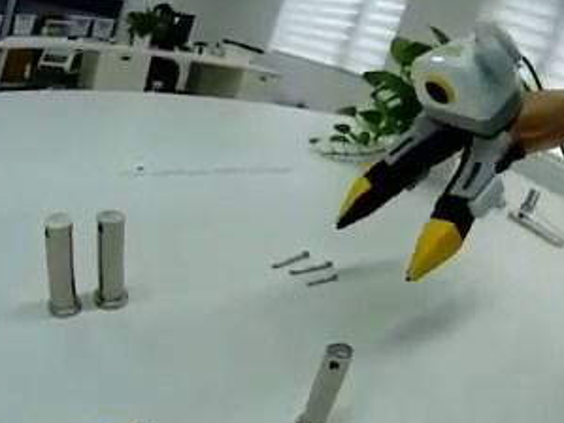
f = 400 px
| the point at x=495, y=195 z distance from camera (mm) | 258 |
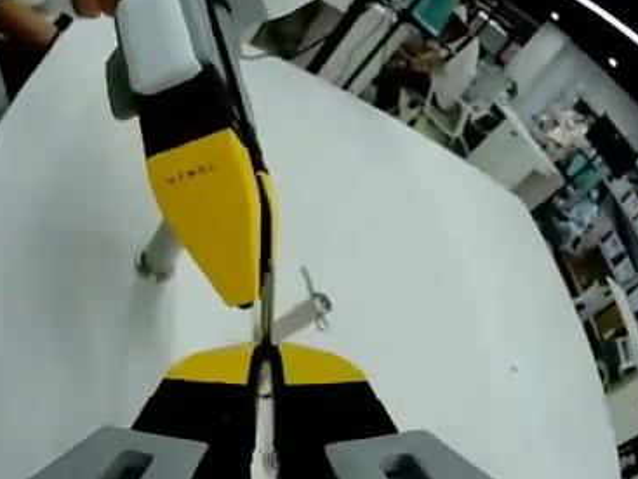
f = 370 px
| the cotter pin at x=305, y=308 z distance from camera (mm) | 204 |
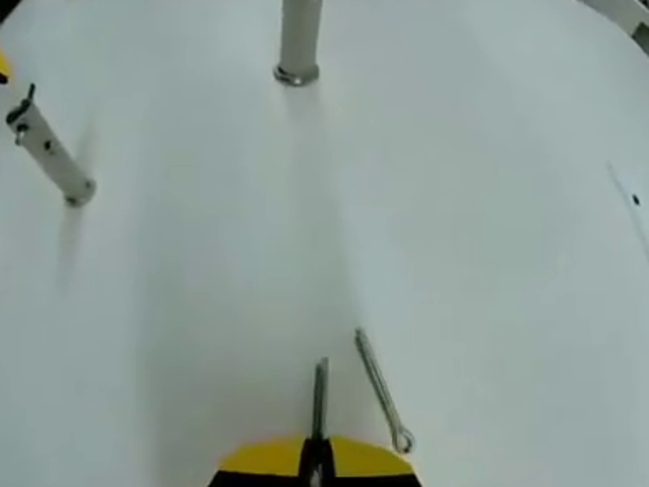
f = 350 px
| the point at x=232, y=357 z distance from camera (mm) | 125 |
